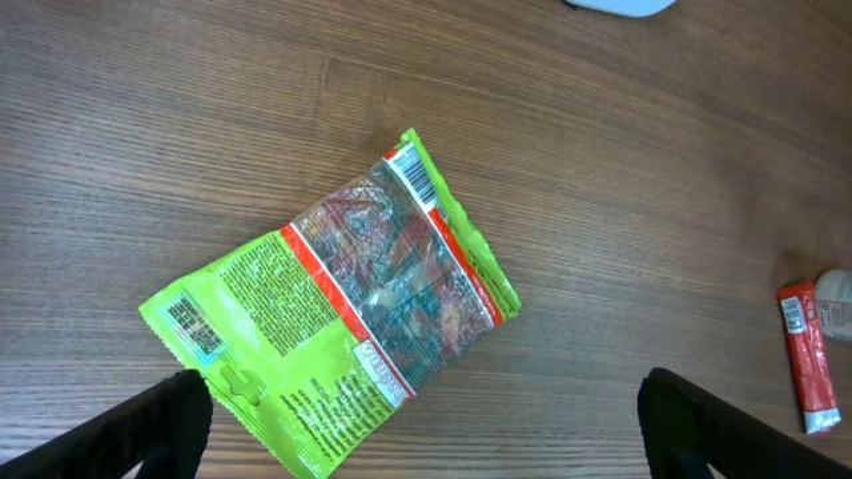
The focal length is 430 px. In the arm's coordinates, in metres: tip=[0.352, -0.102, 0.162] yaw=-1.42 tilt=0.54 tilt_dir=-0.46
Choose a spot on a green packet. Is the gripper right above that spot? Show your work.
Green packet: pixel (326, 318)
Going straight down, the gripper lands at: (333, 294)
Gap right in the image ≈ -0.003 m
Gap up in the image ≈ -0.014 m
Image right, in the arm's axes = (cos(yaw), sin(yaw)) = (cos(-1.42), sin(-1.42)) = (0.150, -0.989)
Image up, in the arm's axes = (-sin(yaw), cos(yaw)) = (0.989, 0.150)
Move = gap right × image right + gap up × image up = -0.003 × (0.150, -0.989) + (-0.014) × (0.989, 0.150) = (-0.014, 0.001) m
Goal = tip + move = (0.352, -0.102) + (-0.014, 0.001) = (0.338, -0.101) m
Length of the move = √((-0.014)² + 0.001²) = 0.014 m
Lined up (within 0.02 m)? 0.014 < 0.02, so yes
